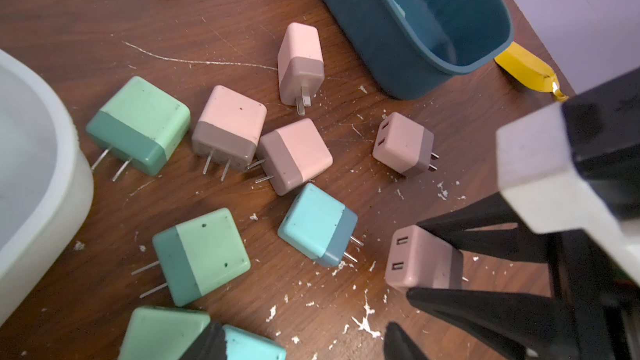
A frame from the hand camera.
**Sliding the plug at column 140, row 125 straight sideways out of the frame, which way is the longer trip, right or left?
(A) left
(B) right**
B

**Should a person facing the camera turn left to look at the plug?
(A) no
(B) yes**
A

